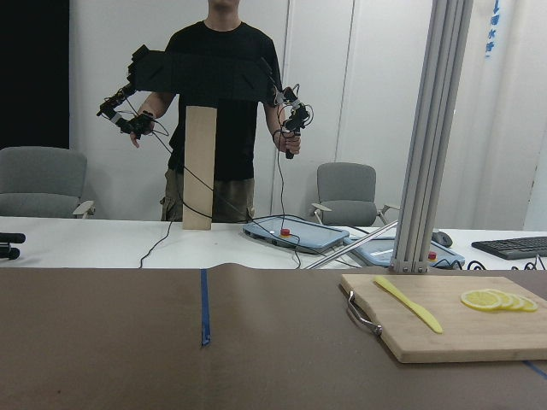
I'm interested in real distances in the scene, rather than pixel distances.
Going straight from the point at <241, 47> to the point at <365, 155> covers 143 cm.
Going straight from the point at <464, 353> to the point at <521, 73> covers 248 cm.
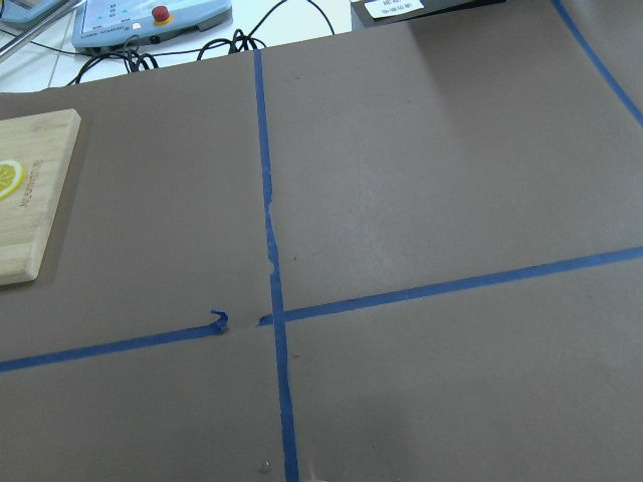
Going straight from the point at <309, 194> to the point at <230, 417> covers 23 cm.
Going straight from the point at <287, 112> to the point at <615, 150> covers 36 cm.
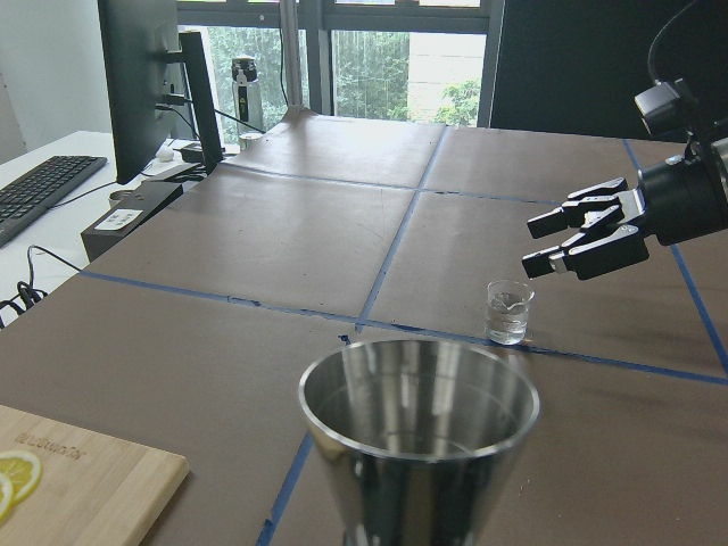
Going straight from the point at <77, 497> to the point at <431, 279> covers 46 cm.
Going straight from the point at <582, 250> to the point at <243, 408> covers 35 cm.
